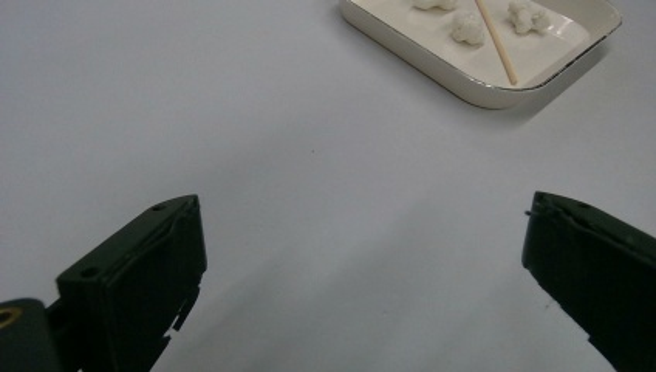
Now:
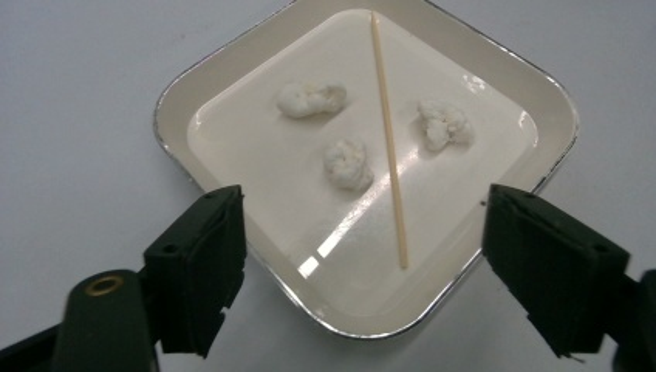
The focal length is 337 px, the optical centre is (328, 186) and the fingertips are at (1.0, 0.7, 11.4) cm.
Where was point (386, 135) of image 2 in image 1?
[486, 23]
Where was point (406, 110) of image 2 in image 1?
[496, 15]
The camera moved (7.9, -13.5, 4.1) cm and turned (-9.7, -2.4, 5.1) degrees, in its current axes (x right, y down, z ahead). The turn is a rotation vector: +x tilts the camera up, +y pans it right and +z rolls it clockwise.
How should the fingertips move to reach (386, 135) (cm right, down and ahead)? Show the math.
Same point in image 1: (486, 23)
Lens distortion: small
With the camera's turn undone = (486, 23) rotated by (9.7, 2.4, -5.1) degrees = (502, -76)
Disparity in y = -76 − 135 = -211 px
Pixels from centre = -76 − 186 = -262 px
Depth = (focal length × move down − pixels from centre × move ahead) / disparity = (337 × (-13.5) − (-262) × 4.1) / (-211) = (-4549.5 − (-1074.2)) / (-211) = -3475.3 / (-211) = 16.5 cm
Right of the camera = (x − centre x) × depth / focal length = (386 − 328) × 16.5 / 337 = 2.8 cm
Down from the camera = (y − centre y) × depth / focal length = (135 − 186) × 16.5 / 337 = -2.5 cm
From the fingertips = (right, down, depth) − fingertips = (2.8, -2.5, 16.5) − (1.0, 0.7, 11.4) = (1.8, -3.2, 5.1) cm
Is that point where the fingertips would close? no
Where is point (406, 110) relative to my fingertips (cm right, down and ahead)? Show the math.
Same point in image 1: (496, 15)
Lens distortion: small
With the camera's turn undone = (496, 15) rotated by (9.7, 2.4, -5.1) degrees = (514, -87)
Disparity in y = -87 − 110 = -197 px
Pixels from centre = -87 − 186 = -273 px
Depth = (focal length × move down − pixels from centre × move ahead) / disparity = (337 × (-13.5) − (-273) × 4.1) / (-197) = (-4549.5 − (-1119.3)) / (-197) = -3430.2 / (-197) = 17.4 cm
Right of the camera = (x − centre x) × depth / focal length = (406 − 328) × 17.4 / 337 = 4.0 cm
Down from the camera = (y − centre y) × depth / focal length = (110 − 186) × 17.4 / 337 = -3.9 cm
From the fingertips = (right, down, depth) − fingertips = (4.0, -3.9, 17.4) − (1.0, 0.7, 11.4) = (3.0, -4.6, 6.0) cm
Is that point where the fingertips would close? no
